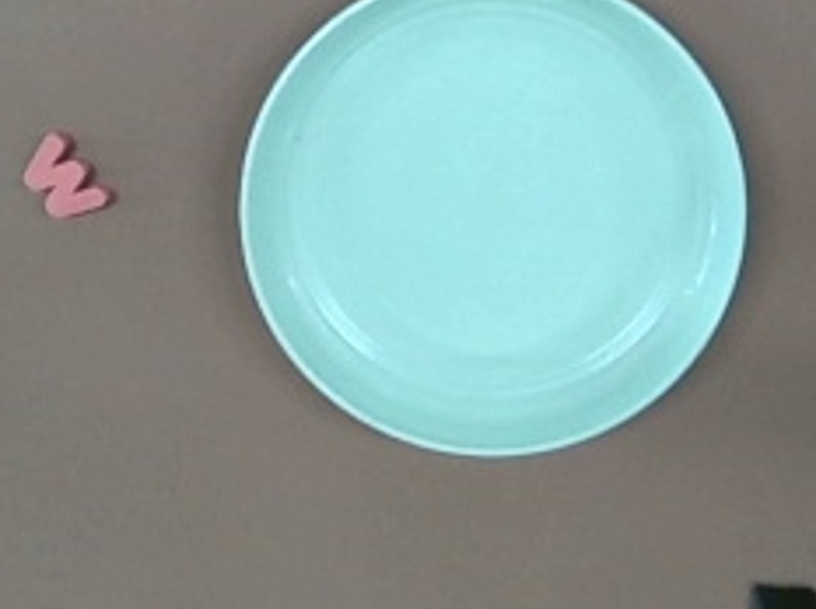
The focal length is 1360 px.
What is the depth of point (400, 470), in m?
0.578
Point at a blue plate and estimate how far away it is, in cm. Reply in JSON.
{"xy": [492, 194], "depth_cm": 55.0}
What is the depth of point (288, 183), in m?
0.545
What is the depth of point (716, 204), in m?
0.534
